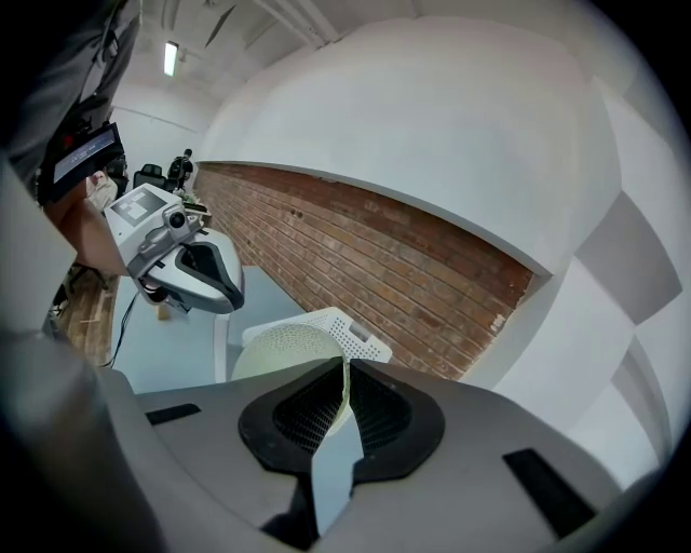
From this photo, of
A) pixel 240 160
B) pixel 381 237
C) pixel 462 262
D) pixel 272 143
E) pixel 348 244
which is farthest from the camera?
pixel 240 160

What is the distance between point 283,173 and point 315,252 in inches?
25.39

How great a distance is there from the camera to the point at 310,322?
1.584 ft

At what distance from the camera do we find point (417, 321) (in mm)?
583

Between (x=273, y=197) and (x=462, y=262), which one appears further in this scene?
(x=273, y=197)

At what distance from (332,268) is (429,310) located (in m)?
0.455

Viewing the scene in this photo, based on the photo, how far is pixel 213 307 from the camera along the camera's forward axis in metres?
0.117

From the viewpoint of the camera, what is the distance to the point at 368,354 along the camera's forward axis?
19.91 inches

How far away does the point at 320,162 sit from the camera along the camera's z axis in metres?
0.621

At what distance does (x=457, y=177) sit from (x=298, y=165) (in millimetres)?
690

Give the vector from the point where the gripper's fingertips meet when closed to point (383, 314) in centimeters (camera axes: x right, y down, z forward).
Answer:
(15.3, 8.6, 53.9)

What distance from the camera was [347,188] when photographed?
2.330ft

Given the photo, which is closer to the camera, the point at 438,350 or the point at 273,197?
the point at 438,350

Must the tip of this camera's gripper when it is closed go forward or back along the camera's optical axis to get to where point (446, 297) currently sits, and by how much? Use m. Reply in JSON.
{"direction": "forward", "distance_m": 0.425}

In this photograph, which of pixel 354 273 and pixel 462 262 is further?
pixel 354 273

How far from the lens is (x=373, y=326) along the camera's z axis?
669 millimetres

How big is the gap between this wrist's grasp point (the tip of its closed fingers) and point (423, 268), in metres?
0.551

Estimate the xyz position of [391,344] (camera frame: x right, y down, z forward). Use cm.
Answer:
(17.8, 25.9, 63.1)

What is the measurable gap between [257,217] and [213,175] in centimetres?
185.3

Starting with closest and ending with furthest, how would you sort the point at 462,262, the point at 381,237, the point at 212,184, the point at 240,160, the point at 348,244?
the point at 462,262
the point at 381,237
the point at 348,244
the point at 240,160
the point at 212,184

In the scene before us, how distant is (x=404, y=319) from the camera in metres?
0.607

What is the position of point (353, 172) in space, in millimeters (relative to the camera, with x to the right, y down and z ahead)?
(22, -404, 546)

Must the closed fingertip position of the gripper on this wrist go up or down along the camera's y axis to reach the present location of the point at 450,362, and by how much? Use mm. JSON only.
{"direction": "down", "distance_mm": 254}

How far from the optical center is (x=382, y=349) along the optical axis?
485mm

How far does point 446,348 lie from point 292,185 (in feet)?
3.783

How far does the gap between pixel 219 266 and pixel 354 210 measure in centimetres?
65.7

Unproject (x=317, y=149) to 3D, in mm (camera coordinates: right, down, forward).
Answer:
(-136, -599, 626)
